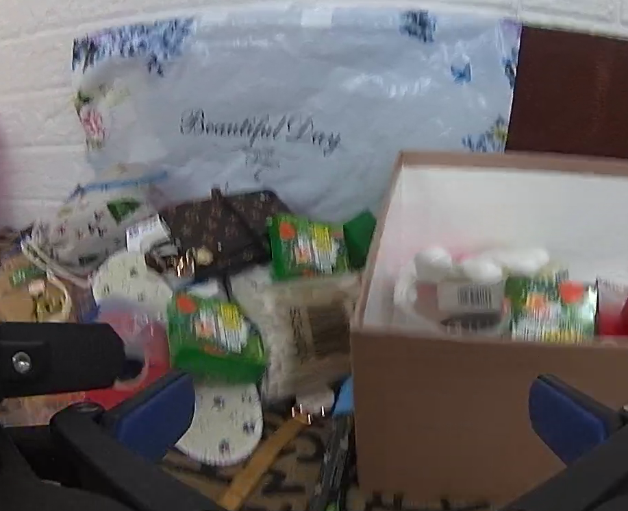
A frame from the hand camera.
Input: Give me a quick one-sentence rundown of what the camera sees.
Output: A gripper faces a cluttered pile of green packets, a dark patterned pouch and other small items, next to an open box with more items inside, in front of a white brick wall.
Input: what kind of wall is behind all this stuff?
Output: It's a white brick wall.
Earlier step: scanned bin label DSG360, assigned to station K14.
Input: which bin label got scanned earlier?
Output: DSG360
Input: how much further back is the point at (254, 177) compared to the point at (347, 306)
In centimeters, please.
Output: 17.8cm
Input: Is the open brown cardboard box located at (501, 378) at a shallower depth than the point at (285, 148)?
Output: Yep
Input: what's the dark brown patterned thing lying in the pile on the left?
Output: a pouch or small bag
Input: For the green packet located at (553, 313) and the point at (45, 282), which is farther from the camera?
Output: The point at (45, 282)
